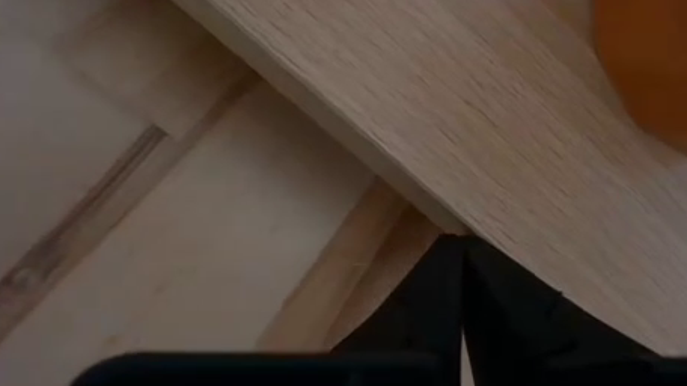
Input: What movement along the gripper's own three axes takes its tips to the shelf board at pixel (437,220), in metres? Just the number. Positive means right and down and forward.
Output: -0.006, -0.008, 0.005
